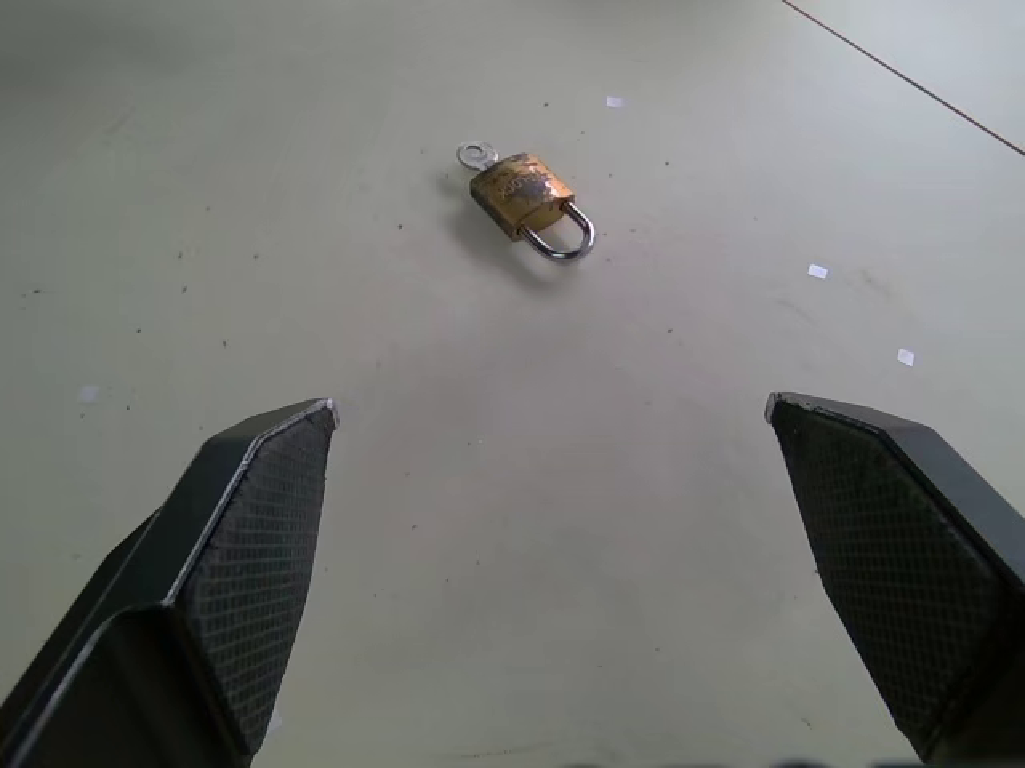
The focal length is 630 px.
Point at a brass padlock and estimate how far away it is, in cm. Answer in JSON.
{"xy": [518, 191], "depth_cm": 20.0}
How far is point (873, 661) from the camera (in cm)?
7.5
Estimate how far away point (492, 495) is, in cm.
14.9
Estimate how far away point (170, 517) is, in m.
0.064
